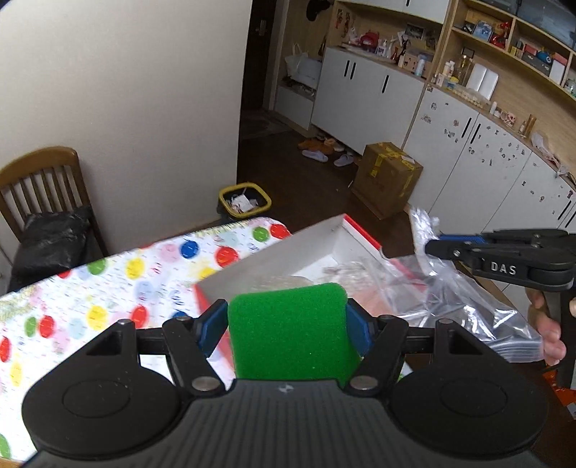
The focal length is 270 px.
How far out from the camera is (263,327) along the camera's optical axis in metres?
0.126

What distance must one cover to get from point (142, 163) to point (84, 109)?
14.60 inches

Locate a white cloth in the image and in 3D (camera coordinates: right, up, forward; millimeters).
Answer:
(119, 288), at (-291, -85, 404)

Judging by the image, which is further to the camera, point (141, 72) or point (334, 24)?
point (334, 24)

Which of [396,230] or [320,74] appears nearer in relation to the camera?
[396,230]

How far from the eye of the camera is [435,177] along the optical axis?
1.631m

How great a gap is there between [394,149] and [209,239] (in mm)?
1688

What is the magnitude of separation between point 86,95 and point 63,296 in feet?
2.450

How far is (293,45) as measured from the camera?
2320 mm

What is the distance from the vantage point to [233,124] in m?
1.157

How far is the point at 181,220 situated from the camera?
53.36 inches

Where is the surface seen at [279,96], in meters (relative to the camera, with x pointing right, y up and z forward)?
(-0.063, 1.597, 2.697)

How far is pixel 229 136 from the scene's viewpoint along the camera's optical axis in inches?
46.88

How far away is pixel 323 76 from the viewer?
2.089m

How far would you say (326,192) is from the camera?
1.983 metres

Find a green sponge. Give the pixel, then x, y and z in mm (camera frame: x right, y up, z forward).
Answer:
(290, 331), at (3, -44, 125)

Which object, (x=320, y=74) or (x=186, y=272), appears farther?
(x=320, y=74)

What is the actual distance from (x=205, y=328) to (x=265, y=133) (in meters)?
2.680

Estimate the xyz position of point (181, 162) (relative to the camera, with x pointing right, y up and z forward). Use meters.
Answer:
(-0.470, 0.354, 1.129)

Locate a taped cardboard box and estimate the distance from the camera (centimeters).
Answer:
(387, 178), 167.8 centimeters
